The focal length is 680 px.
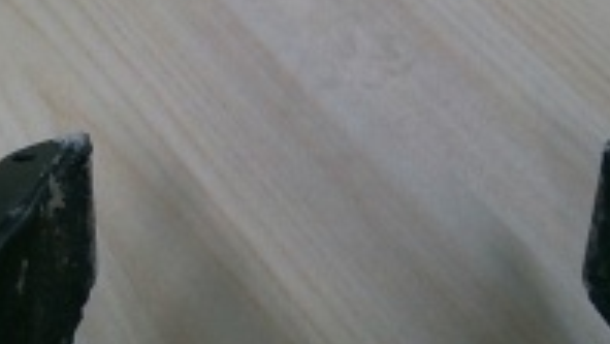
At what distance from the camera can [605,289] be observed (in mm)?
105

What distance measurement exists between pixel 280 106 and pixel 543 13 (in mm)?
57

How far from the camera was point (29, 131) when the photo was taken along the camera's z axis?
12.9 centimetres

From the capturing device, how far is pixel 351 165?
12.8cm

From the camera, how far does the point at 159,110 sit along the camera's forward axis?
0.131m

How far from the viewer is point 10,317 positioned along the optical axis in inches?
2.75

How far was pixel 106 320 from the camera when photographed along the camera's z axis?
0.119 meters

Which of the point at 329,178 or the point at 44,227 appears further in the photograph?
the point at 329,178

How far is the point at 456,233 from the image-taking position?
0.124 m

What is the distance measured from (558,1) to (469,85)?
2.7 cm

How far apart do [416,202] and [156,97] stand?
0.177 ft

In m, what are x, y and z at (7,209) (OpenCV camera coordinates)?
(-0.032, 0.004, 0.072)

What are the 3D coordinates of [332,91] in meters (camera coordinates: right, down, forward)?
(0.005, -0.016, 0.132)

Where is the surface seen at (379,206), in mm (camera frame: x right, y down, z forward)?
(13, 6, 125)

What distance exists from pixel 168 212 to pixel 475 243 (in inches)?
2.21

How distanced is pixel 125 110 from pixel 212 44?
0.071 feet

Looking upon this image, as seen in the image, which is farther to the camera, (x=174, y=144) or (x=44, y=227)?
(x=174, y=144)

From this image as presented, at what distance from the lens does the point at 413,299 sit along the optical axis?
0.396 feet

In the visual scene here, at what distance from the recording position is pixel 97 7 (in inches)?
5.40

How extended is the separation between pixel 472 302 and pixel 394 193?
0.076 ft
